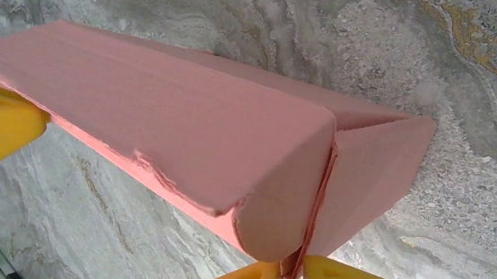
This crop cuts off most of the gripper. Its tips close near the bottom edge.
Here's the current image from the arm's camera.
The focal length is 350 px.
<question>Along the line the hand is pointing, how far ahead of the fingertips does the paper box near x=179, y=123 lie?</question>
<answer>About 0.4 inches.</answer>
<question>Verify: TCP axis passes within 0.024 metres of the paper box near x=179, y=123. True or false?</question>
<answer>False.</answer>
